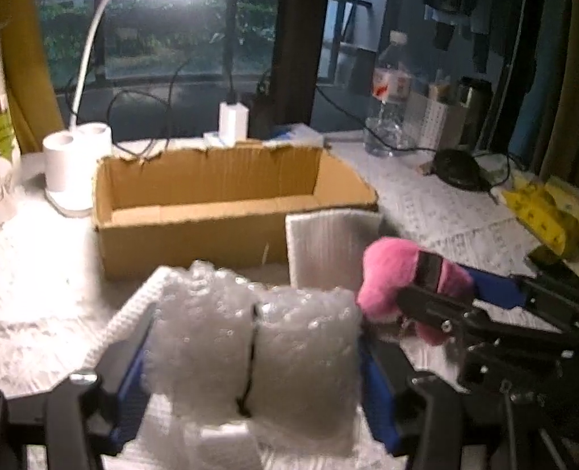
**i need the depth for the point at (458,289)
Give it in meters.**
I'd estimate 0.189 meters.

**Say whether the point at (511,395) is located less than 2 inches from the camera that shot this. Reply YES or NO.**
NO.

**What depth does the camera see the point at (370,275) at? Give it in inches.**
The point at (370,275) sits about 7.9 inches away.

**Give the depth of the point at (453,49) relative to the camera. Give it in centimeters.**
I'd estimate 162.7 centimeters.

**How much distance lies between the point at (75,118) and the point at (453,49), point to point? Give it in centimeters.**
The distance is about 198.6 centimeters.

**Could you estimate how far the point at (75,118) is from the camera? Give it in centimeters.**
Estimated at 34.0 centimeters.

